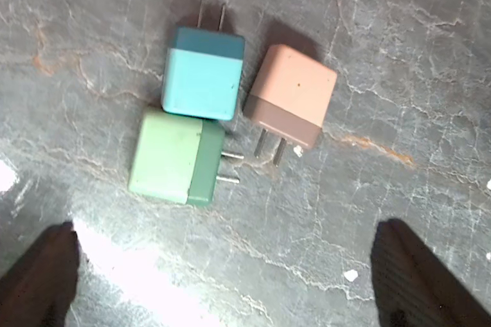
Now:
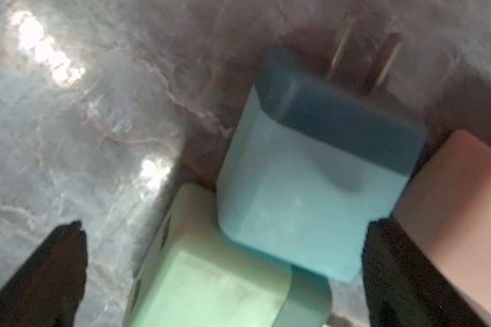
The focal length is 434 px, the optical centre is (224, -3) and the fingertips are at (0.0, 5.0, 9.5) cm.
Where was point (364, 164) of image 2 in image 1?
[223, 58]
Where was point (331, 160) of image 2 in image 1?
[208, 60]
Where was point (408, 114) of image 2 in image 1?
[238, 35]
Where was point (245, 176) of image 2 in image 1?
[171, 81]
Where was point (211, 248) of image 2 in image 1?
[162, 119]
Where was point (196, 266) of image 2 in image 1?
[156, 126]
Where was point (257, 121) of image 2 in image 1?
[170, 54]
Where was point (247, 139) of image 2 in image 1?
[168, 65]
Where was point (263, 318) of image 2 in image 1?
[193, 144]
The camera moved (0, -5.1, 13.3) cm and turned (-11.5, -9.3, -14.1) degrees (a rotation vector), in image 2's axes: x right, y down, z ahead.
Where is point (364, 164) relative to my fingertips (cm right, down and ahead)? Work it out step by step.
In image 1: (223, 58)
Lens distortion: small
With the camera's turn undone = (223, 58) rotated by (11.5, 9.3, 14.1) degrees = (289, -22)
Shift in y = -22 - 164 = -186 px
Pixels from centre = -22 - (-3) = -19 px
Depth = (focal length × move down - pixels from centre × move ahead) / shift = (434 × (-5.1) - (-19) × 13.3) / (-186) = (-2213.4 - (-252.7)) / (-186) = -1960.7 / (-186) = 10.5 cm
Right of the camera ≈ 3.4 cm
Down from the camera ≈ 3.8 cm
From the fingertips = (right, down, depth) - fingertips = (3.4, 3.8, 10.5) - (0.0, 5.0, 9.5) = (3.4, -1.2, 1.0) cm
Would the fingertips close on that exact spot? maybe
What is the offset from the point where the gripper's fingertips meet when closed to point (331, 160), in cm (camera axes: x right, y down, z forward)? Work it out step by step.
In image 1: (208, 60)
Lens distortion: small
With the camera's turn undone = (208, 60) rotated by (11.5, 9.3, 14.1) degrees = (274, -24)
Shift in y = -24 - 160 = -184 px
Pixels from centre = -24 - (-3) = -21 px
Depth = (focal length × move down - pixels from centre × move ahead) / shift = (434 × (-5.1) - (-21) × 13.3) / (-184) = (-2213.4 - (-279.3)) / (-184) = -1934.1 / (-184) = 10.5 cm
Right of the camera ≈ 2.6 cm
Down from the camera ≈ 3.7 cm
From the fingertips = (right, down, depth) - fingertips = (2.6, 3.7, 10.5) - (0.0, 5.0, 9.5) = (2.6, -1.3, 1.0) cm
Would the fingertips close on that exact spot? maybe
